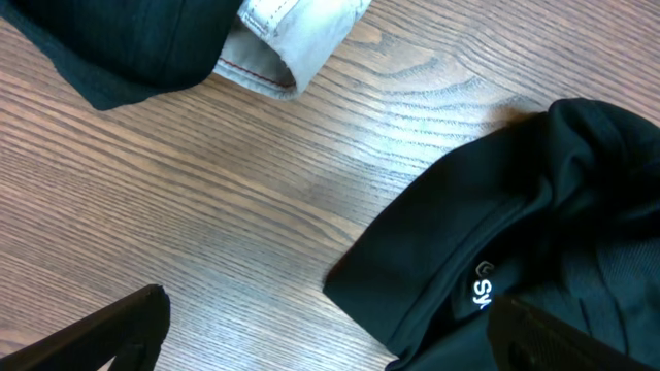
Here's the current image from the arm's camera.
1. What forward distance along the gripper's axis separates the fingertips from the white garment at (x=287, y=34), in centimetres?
5.7 centimetres
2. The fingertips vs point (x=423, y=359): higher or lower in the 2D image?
Higher
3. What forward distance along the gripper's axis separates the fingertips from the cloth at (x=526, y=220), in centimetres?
9.7 centimetres
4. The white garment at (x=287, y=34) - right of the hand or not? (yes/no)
No
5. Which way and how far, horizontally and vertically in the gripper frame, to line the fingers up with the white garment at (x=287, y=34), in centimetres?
1.5 centimetres to the left / 6.9 centimetres up
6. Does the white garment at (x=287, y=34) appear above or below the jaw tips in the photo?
Above
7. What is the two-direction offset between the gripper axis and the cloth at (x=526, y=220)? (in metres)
0.115 metres to the right / 0.032 metres down
